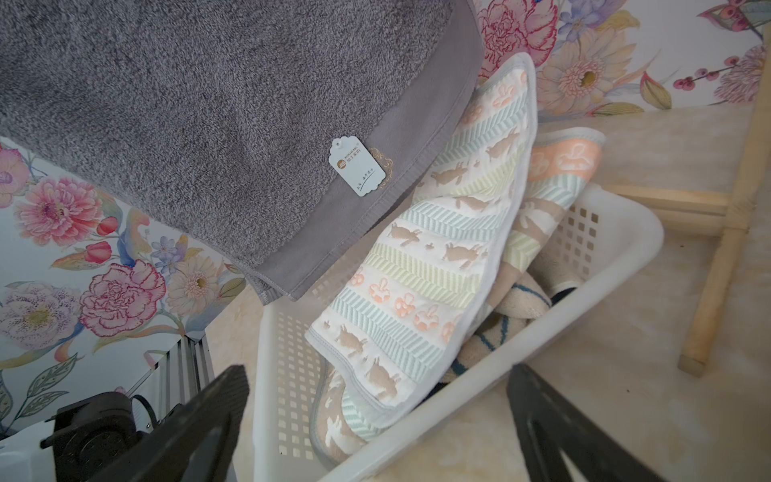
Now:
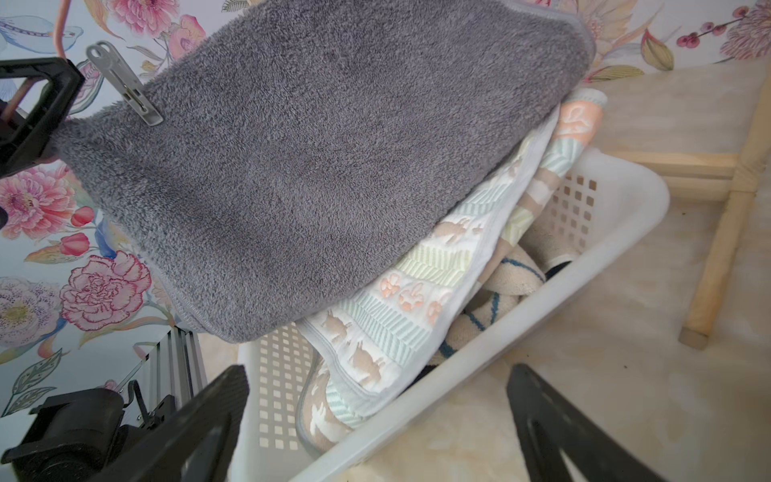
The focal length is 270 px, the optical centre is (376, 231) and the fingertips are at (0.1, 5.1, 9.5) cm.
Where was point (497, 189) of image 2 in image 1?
[502, 215]
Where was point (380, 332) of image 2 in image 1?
[396, 350]
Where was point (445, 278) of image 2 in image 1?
[458, 300]
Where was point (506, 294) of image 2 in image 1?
[515, 317]
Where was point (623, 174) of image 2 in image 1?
[622, 209]
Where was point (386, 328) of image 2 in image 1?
[402, 346]
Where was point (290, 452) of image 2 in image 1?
[306, 461]
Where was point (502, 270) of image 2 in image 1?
[511, 295]
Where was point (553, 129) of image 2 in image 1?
[558, 164]
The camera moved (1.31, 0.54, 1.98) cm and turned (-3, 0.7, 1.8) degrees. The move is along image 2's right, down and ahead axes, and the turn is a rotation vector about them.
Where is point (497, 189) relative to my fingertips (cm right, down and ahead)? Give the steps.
Same point in image 1: (502, 215)
Lens distortion: small, but non-square pixels can throw off triangulation
Depth: about 20.7 cm
Right of the camera: about 9.3 cm
Down from the camera: about -3.0 cm
From the fingertips = (right, down, depth) - fingertips = (9.3, -3.0, 20.7) - (0.1, 5.1, 9.5) = (9.2, -8.1, 11.2) cm
Between the fingers? no
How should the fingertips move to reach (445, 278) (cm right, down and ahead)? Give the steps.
Same point in image 1: (458, 300)
Lens distortion: small
Without the rotation = (458, 300) rotated by (3, -0.7, -1.8) degrees = (455, 282)
Shift in x = 455 - 445 = 10 px
Pixels from centre = 455 - 376 = 79 px
Depth = (focal length * move right - pixels from centre * move ahead) / shift = (270 * 1.31 - 79 * 1.98) / 10 = (353.7 - 156.42) / 10 = 197.28 / 10 = 19.7 cm
Right of the camera: about 5.1 cm
Down from the camera: about 3.2 cm
From the fingertips = (right, down, depth) - fingertips = (5.1, 3.2, 19.7) - (0.1, 5.1, 9.5) = (5.0, -1.9, 10.2) cm
Between the fingers? no
